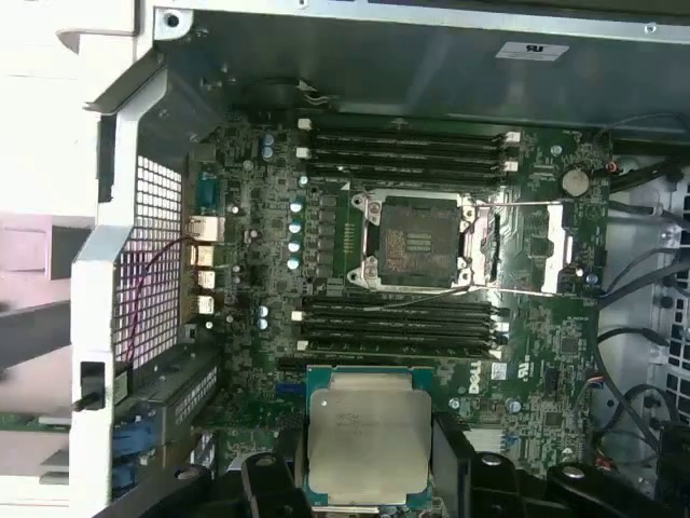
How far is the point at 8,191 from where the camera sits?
328 millimetres

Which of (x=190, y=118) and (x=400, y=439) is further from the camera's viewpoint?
(x=190, y=118)

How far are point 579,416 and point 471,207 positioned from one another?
0.607 feet

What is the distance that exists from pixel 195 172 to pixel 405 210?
0.15 meters

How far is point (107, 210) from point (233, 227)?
0.14m

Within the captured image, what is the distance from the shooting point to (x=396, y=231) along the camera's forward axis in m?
0.32

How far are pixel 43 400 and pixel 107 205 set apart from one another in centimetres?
23.9

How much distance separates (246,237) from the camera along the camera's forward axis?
1.037 feet

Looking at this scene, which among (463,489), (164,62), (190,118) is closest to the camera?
(463,489)

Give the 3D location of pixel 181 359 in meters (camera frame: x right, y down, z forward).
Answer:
(-0.108, 0.063, 0.281)

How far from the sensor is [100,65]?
16.5 cm

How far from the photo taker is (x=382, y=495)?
0.487 feet

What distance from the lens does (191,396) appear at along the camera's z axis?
10.01 inches

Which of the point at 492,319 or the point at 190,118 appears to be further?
the point at 492,319

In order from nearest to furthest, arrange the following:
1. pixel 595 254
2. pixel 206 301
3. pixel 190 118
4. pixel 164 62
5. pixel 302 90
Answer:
pixel 164 62, pixel 190 118, pixel 302 90, pixel 206 301, pixel 595 254

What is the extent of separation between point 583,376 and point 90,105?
1.193ft

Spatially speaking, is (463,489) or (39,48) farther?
(39,48)

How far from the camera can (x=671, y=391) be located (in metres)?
0.33

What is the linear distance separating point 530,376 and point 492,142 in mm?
181

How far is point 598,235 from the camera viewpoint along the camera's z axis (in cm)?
32.5

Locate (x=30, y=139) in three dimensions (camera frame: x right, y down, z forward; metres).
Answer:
(-0.243, -0.096, 0.326)

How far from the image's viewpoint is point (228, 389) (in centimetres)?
31.9

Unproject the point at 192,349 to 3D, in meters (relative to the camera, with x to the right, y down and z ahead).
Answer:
(-0.107, 0.060, 0.300)
